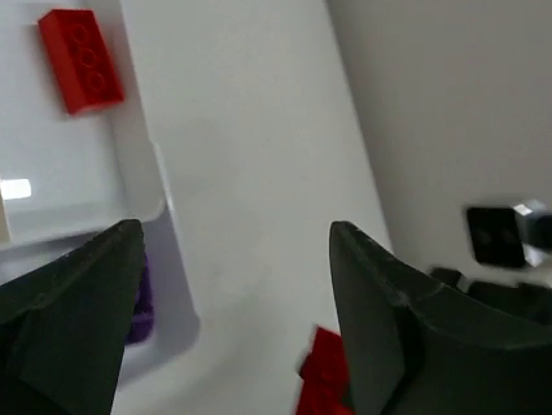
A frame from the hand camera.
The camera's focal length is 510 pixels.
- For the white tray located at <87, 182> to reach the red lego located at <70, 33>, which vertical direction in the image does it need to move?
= up
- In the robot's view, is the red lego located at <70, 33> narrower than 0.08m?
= Yep.
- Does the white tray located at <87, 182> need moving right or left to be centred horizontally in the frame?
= right
